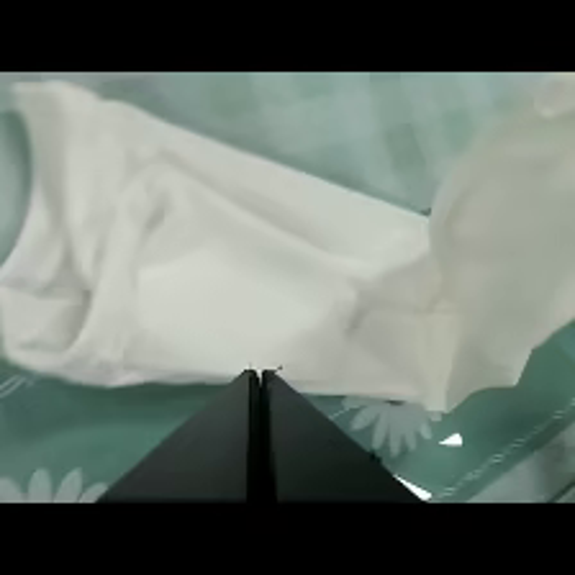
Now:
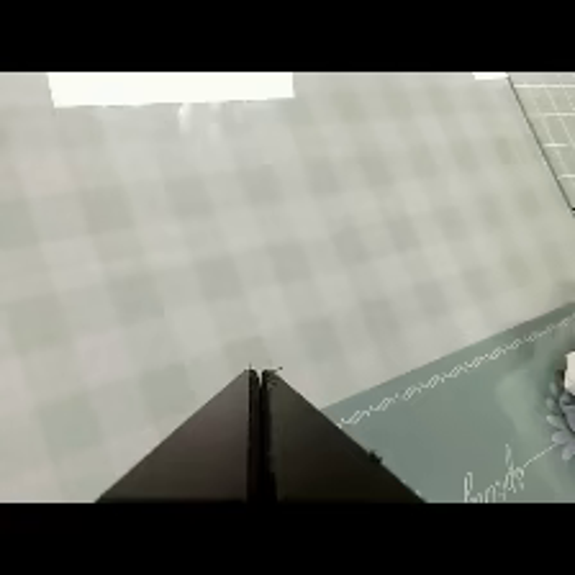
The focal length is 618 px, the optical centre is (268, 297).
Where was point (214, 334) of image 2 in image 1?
[220, 161]
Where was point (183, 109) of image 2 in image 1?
out of view
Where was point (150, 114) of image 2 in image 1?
out of view
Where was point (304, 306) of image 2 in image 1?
[318, 133]
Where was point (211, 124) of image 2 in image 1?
out of view
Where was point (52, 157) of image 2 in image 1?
out of view
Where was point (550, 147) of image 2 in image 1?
out of view
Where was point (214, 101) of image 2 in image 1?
out of view
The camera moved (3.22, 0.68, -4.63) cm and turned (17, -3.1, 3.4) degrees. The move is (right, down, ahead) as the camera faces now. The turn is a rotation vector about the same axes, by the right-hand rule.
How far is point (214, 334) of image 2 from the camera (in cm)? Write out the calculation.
Same point in image 1: (220, 161)
Lens distortion: small
Corrected for the turn = (220, 161) rotated by (-17, 3.1, -3.4) degrees = (252, 349)
Disparity in x = 252 - 214 = 38 px
Pixels from centre = 252 - 268 = -16 px
Depth = (focal length * move right - pixels from centre * move ahead) / disparity = (618 * 3.22 - (-16) * (-4.63)) / 38 = (1989.96 - 74.08) / 38 = 1915.88 / 38 = 50.4 cm
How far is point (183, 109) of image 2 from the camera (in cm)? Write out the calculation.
Same point in image 1: out of view, so can't triangulate
Depth by eye: about 56.3 cm
